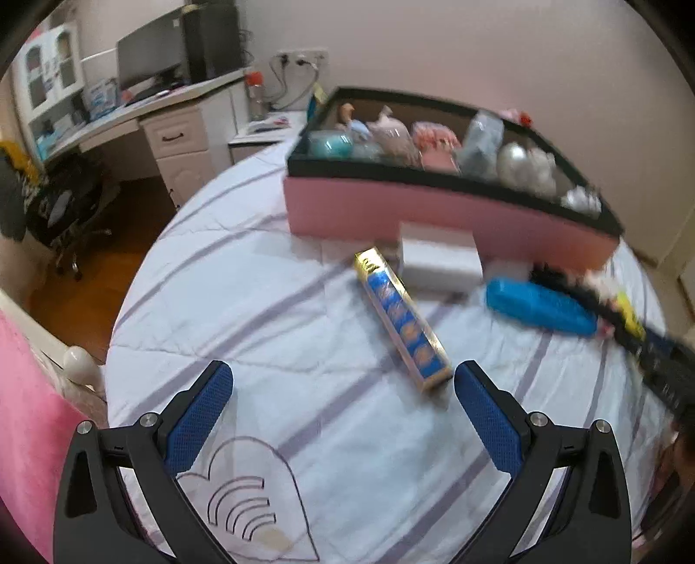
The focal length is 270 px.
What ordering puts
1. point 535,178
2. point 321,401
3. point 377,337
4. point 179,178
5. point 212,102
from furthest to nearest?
point 179,178
point 212,102
point 535,178
point 377,337
point 321,401

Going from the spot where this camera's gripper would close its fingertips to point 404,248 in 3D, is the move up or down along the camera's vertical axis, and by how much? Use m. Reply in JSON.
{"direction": "up", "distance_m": 0.055}

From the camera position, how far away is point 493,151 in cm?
20.4

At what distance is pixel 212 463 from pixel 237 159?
1.154 metres

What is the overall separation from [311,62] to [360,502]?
139.5cm

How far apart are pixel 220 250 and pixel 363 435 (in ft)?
0.459

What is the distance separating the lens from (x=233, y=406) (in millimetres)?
105

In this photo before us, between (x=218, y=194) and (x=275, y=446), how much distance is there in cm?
20.0

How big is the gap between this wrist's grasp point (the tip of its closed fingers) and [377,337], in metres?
0.021

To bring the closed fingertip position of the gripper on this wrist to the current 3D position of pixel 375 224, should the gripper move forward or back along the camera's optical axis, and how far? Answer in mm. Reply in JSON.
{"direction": "forward", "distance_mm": 33}

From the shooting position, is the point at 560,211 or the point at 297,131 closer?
the point at 560,211

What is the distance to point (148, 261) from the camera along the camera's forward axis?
0.160m

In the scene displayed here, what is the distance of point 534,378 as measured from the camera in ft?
0.376

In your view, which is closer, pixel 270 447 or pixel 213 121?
pixel 270 447

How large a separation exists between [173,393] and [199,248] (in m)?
0.100

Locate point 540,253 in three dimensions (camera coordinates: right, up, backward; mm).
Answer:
(149, 24, -158)

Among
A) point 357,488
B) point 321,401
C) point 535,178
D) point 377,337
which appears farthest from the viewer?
point 535,178

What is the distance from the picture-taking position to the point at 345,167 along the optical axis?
0.138m

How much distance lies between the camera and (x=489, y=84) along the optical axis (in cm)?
85.1

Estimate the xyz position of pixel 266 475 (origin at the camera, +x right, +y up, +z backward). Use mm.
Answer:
(-31, -79, -87)

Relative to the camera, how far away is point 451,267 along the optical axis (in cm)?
13.8

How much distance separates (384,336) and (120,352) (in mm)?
155

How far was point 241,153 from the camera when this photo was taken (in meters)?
0.964

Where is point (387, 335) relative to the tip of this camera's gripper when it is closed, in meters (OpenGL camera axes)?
(0.024, 0.010, -0.002)

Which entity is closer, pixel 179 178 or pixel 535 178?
pixel 535 178

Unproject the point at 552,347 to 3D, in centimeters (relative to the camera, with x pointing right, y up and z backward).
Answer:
(13.3, -3.9, -12.6)

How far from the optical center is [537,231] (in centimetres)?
14.5
